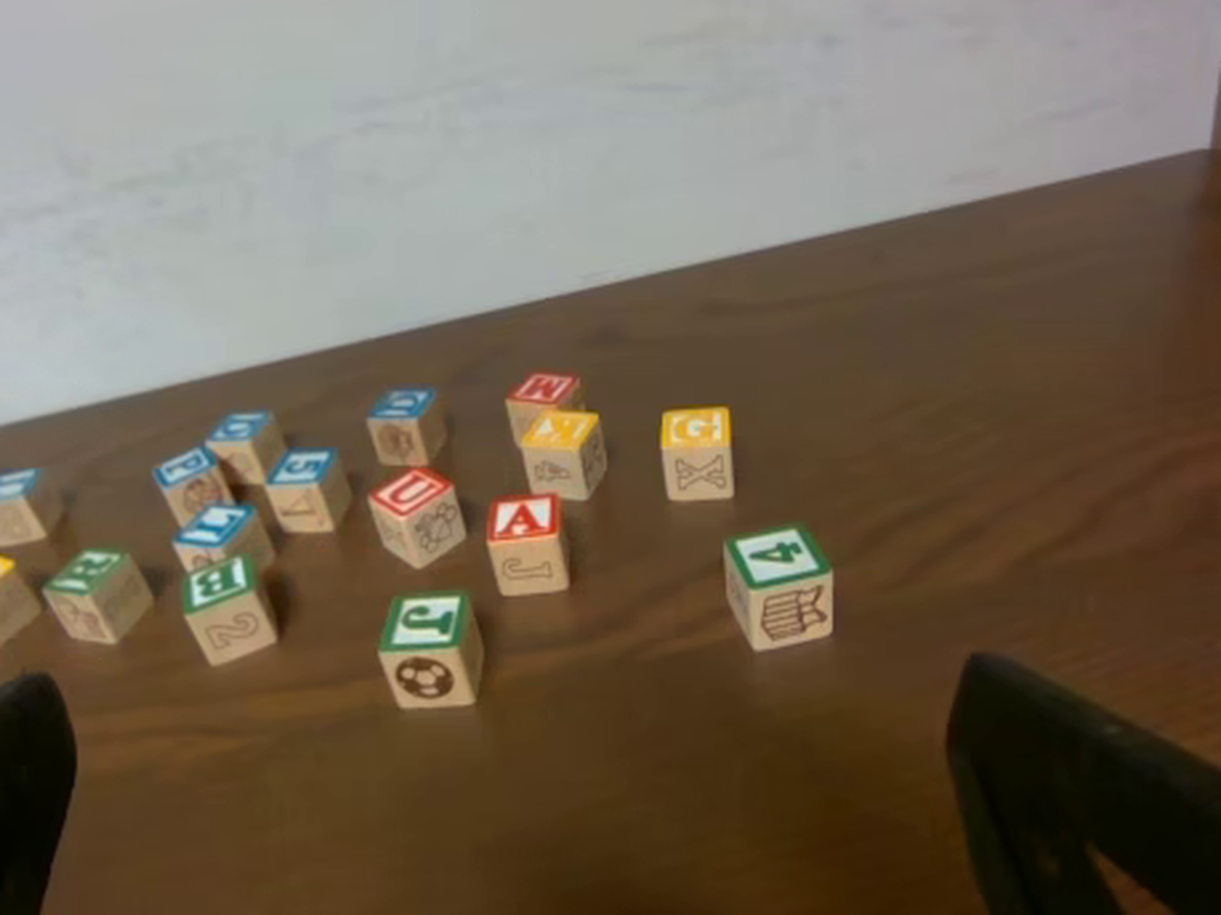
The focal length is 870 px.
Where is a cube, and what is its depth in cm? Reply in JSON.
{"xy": [227, 610], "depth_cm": 35.4}
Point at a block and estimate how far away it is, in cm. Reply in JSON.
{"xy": [778, 565], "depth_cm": 30.5}
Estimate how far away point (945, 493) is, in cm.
36.3
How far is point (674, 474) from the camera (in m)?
0.389
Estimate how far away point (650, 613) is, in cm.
34.0
